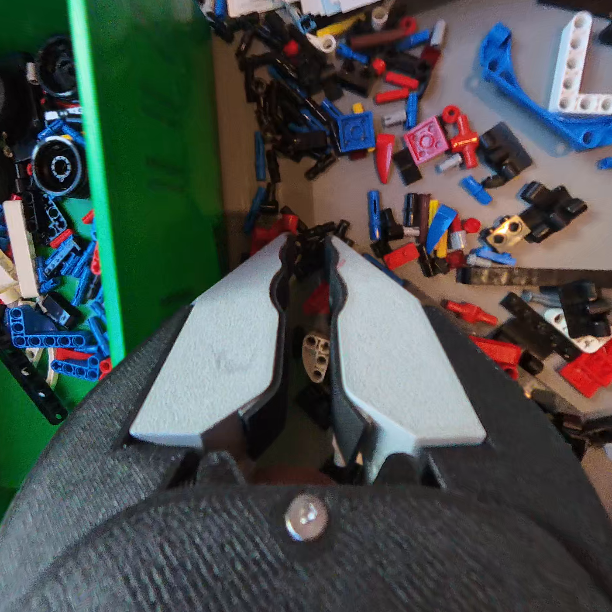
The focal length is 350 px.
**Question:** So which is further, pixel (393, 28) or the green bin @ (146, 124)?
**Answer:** pixel (393, 28)

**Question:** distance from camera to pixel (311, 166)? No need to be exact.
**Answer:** 17 centimeters

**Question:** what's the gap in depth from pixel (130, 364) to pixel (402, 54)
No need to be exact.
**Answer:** 7 centimeters

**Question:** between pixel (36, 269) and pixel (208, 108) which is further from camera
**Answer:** pixel (36, 269)

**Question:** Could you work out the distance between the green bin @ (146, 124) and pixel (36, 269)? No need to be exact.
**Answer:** 15 centimeters

